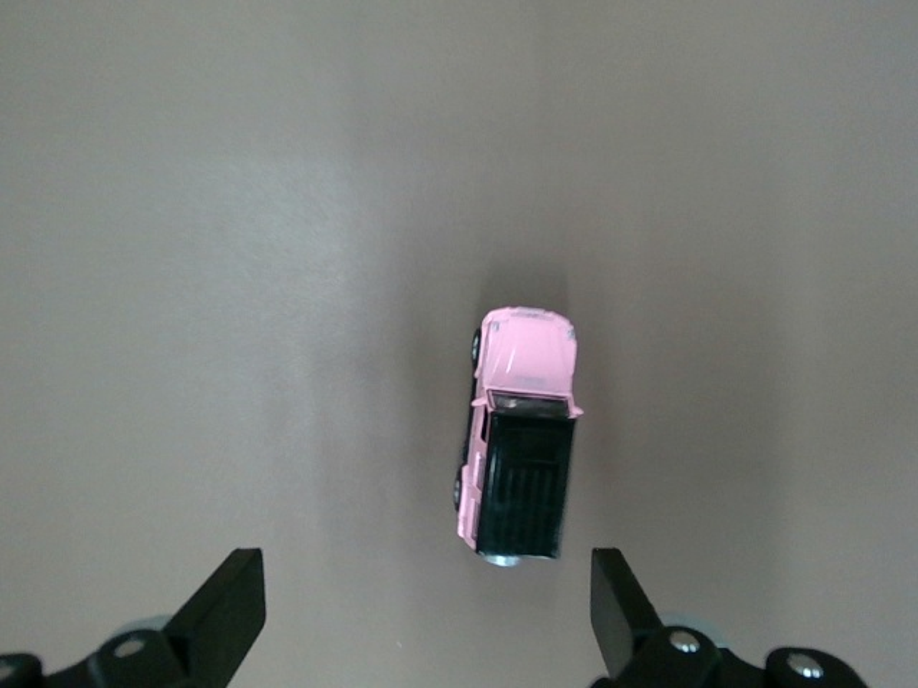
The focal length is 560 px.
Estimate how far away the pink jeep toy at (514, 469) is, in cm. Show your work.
Actual span ≈ 13.2 cm
Edges: (503, 565), (535, 308)
Apparent span = √((535 − 503)² + (565 − 308)²) = 259 px
Distance = focal length × actual span ÷ apparent span = 560 × 13.2 ÷ 259 = 28.5 cm
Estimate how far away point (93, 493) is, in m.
0.288
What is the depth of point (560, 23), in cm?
30.5
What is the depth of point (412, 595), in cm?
31.4
